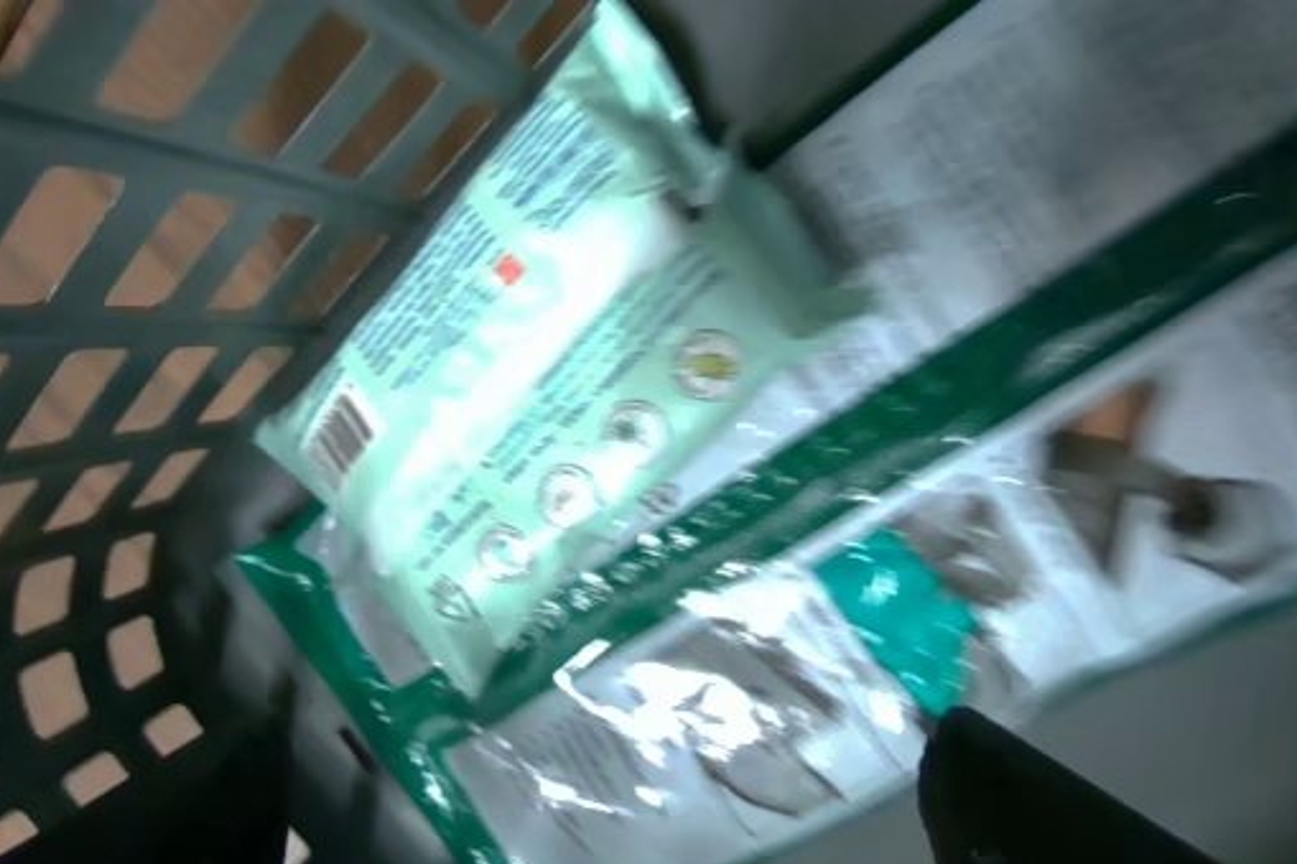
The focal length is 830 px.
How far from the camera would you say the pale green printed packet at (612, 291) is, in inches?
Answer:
6 in
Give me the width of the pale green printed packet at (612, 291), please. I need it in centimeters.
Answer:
7 cm
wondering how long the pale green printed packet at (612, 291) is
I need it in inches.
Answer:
5 in
